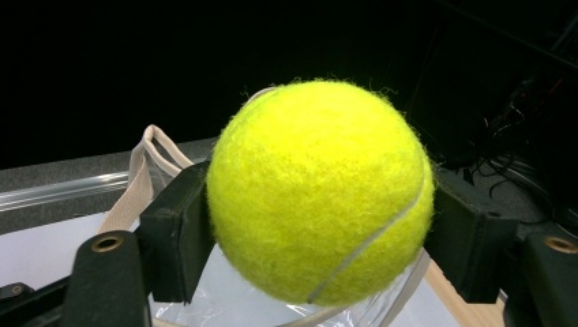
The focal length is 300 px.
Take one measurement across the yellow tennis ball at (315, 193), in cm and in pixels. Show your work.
True span ≈ 6.0 cm
Endpoints: (207, 193), (432, 193)
Apparent span = 432 − 207 = 225 px
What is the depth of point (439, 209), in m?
0.082
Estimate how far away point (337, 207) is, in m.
0.064
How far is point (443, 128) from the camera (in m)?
1.512
